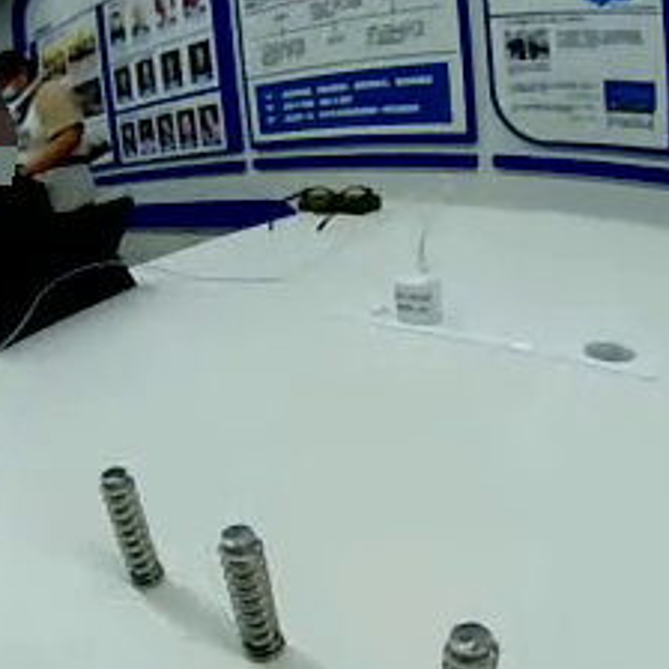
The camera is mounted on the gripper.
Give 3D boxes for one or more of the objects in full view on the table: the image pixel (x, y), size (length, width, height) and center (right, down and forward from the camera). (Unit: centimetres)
silver metal spring: [240, 551]; [1.4, 0.9, 5.6]; [-3.0, 9.6, 21.1] cm

